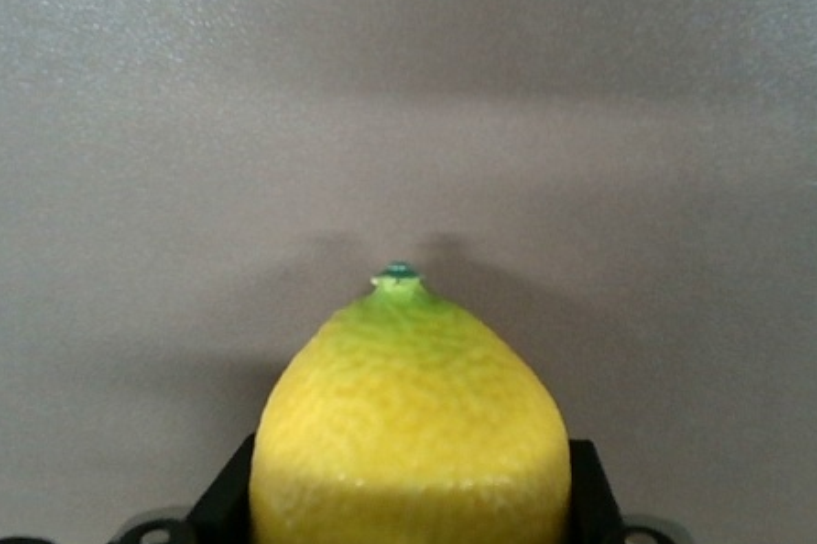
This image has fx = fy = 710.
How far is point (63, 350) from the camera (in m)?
0.15
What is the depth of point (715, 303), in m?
0.15
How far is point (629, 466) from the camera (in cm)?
16.4
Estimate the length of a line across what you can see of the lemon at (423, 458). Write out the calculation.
True span ~ 5.5 cm
Edge pixels: (253, 458), (568, 458)
Span in the image = 568 - 253 = 315 px
